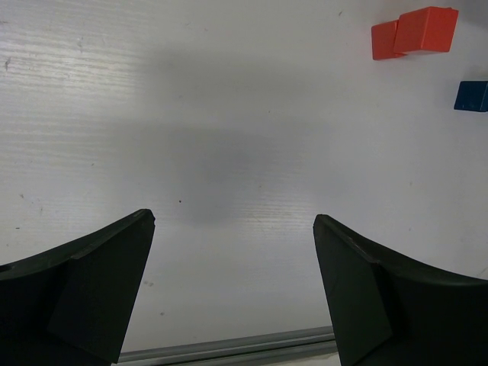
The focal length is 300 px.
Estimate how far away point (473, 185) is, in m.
0.37
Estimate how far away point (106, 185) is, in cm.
24.9
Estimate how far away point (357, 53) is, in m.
0.28
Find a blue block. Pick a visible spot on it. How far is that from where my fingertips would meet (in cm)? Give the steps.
Where the fingertips would meet: at (231, 219), depth ≈ 14.9 cm
Blue block: at (473, 95), depth ≈ 30.9 cm
Ahead = object depth - fingertip depth = 30.9 - 14.9 = 16.0 cm
Right of the fingertips ≈ 24.6 cm
Down from the fingertips ≈ -11.1 cm
Straight-line distance = sqrt(ahead^2 + right^2 + down^2) = sqrt(16.0^2 + 24.6^2 + (-11.1)^2) = 31.4 cm
